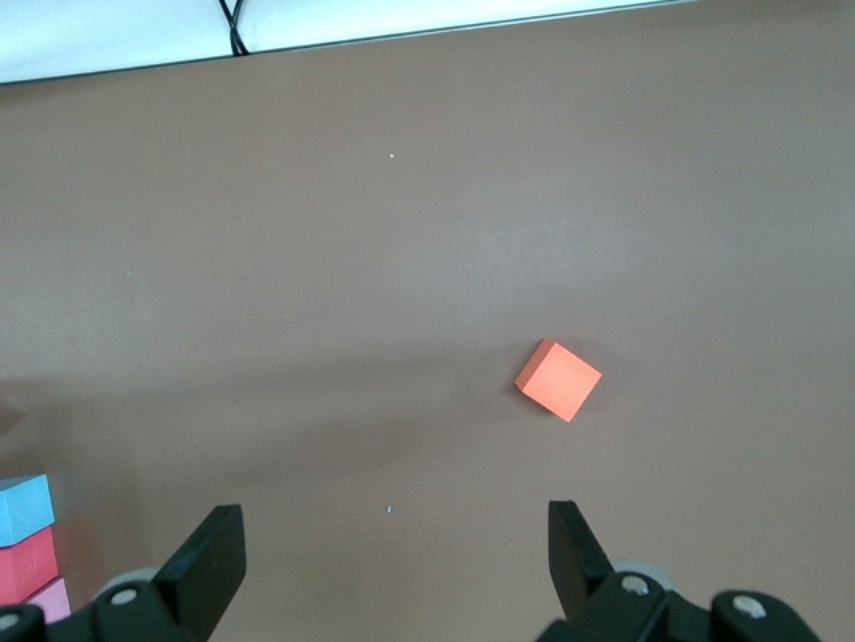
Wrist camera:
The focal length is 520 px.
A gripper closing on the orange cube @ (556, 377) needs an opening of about 0.07 m.
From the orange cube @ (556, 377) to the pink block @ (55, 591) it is 0.64 m.
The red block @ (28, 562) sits 0.58 m from the camera.
